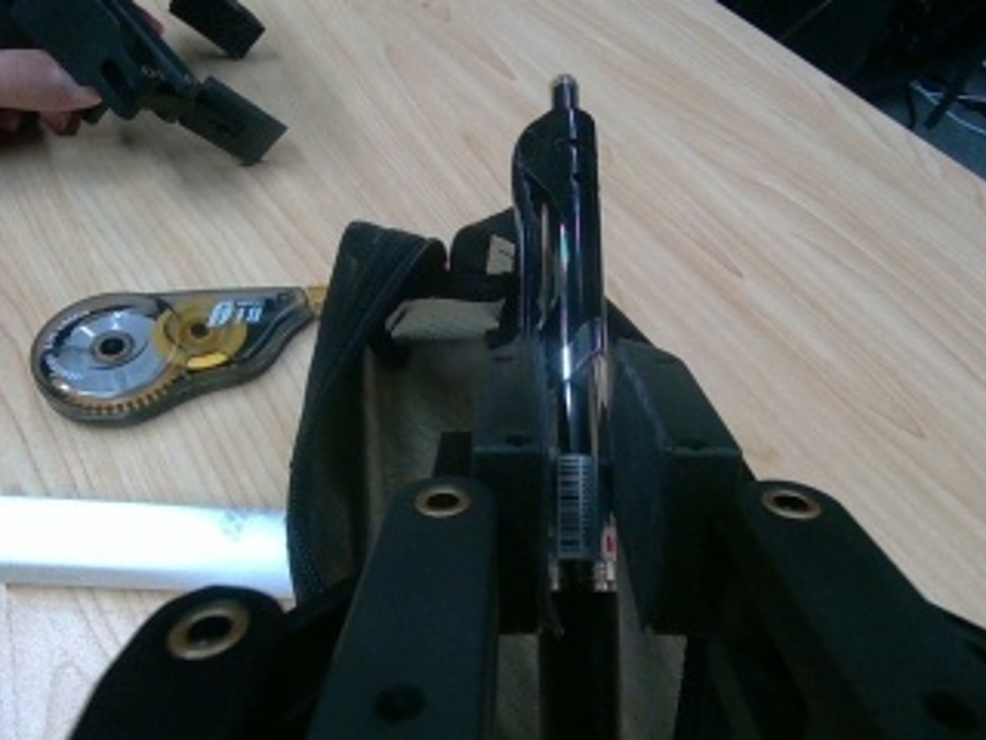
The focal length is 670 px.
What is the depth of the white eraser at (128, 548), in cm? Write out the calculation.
Physical span ≈ 2.2 cm
Opposite edges: (127, 586), (131, 503)
Apparent span = √((131 − 127)² + (586 − 503)²) = 83 px
Depth = focal length × physical span / apparent span = 670 × 2.2 / 83 = 17.8 cm
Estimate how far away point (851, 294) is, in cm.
30.4
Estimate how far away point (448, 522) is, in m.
0.069
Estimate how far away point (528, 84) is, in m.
0.377
